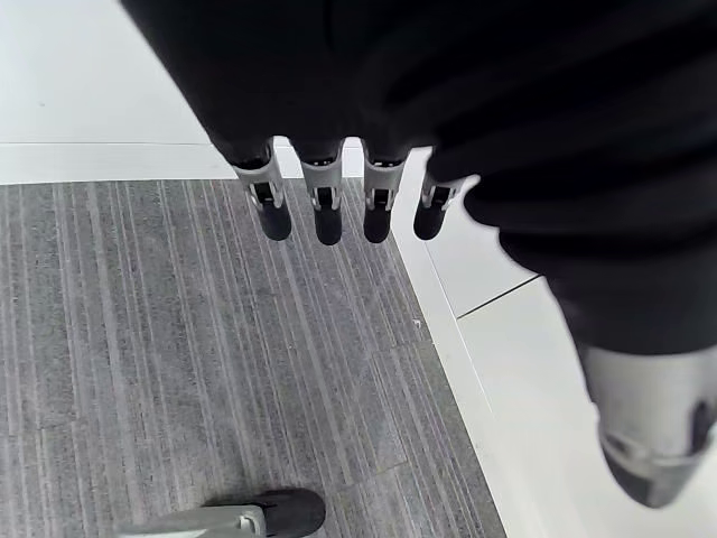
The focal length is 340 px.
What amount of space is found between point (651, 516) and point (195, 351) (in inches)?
26.12

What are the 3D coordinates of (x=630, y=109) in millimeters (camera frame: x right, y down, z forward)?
(40, -26, 52)

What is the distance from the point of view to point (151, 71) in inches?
17.38

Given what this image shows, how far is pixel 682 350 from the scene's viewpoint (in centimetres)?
8.3

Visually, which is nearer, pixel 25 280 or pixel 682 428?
pixel 682 428

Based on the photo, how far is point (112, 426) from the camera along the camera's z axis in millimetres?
486

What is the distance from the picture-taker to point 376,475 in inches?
23.41

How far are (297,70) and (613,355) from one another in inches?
4.16

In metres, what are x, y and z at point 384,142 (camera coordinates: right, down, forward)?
(0.004, -0.033, 0.085)

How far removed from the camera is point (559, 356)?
0.474 m

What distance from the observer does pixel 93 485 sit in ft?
1.490

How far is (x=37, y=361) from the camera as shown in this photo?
0.479 m

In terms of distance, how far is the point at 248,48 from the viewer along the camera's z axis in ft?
0.201

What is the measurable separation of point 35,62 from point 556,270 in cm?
58.3

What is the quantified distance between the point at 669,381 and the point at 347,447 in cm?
58.5

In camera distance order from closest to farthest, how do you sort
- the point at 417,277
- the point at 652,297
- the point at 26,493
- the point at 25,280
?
1. the point at 652,297
2. the point at 26,493
3. the point at 25,280
4. the point at 417,277

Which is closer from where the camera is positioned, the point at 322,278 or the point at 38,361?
the point at 38,361

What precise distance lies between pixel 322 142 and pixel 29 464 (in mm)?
621

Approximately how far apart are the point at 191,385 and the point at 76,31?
0.477m

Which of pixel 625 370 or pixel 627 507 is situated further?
pixel 627 507

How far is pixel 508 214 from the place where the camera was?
77mm

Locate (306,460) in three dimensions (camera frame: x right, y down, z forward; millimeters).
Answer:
(-103, 304, 563)

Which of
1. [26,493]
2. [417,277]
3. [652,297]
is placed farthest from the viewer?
[417,277]
